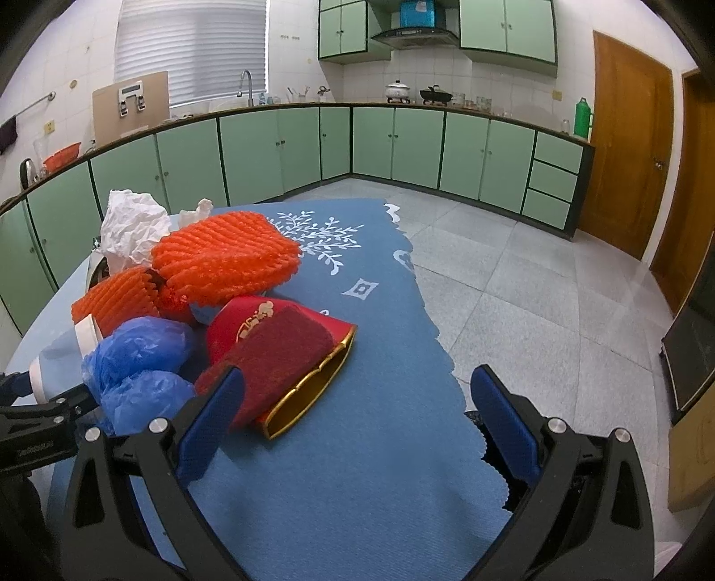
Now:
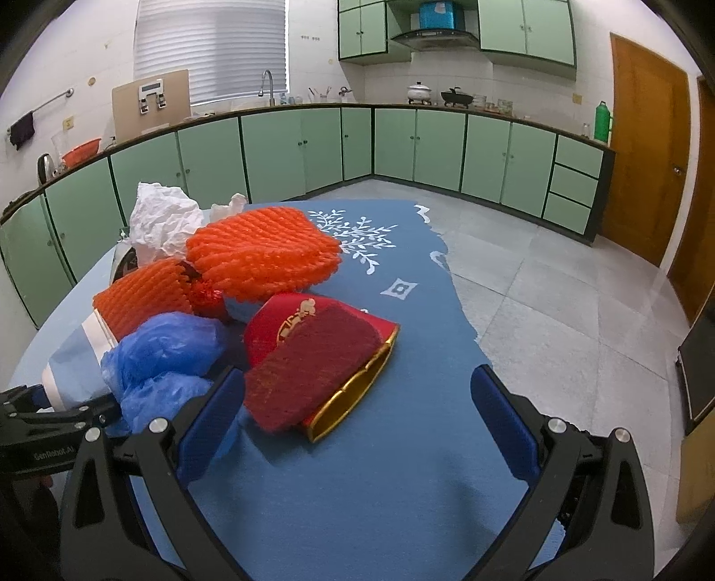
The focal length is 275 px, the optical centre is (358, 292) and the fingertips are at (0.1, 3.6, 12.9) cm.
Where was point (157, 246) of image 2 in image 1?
[126, 255]
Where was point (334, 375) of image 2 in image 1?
[287, 374]
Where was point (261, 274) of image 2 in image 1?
[219, 279]
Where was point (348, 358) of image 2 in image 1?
[301, 358]
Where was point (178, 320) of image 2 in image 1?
[150, 322]
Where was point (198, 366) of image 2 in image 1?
[169, 365]
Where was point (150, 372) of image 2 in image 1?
[126, 371]
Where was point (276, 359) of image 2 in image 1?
[232, 359]
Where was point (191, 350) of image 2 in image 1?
[163, 350]
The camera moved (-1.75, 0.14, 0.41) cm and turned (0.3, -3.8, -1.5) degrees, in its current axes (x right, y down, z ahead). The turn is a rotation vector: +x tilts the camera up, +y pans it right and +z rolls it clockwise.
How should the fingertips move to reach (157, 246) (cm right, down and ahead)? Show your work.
Same point in image 1: (126, 255)
Lens distortion: too large to triangulate
Estimated depth: about 16.2 cm
Right of the camera: about -15.0 cm
Down from the camera: about -3.4 cm
Offset = (right, down, depth) - fingertips = (-15.0, -3.4, 16.2) - (0.1, 3.6, 12.9) = (-15.1, -7.0, 3.3) cm
Between the fingers? no
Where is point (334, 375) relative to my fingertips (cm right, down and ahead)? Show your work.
Same point in image 1: (287, 374)
Lens distortion: too large to triangulate
Estimated depth: about 13.3 cm
Right of the camera = (x - centre x) * depth / focal length = (334 - 358) * 13.3 / 275 = -1.2 cm
Down from the camera = (y - centre y) * depth / focal length = (375 - 292) * 13.3 / 275 = 4.0 cm
Offset = (right, down, depth) - fingertips = (-1.2, 4.0, 13.3) - (0.1, 3.6, 12.9) = (-1.3, 0.4, 0.4) cm
Between the fingers? yes
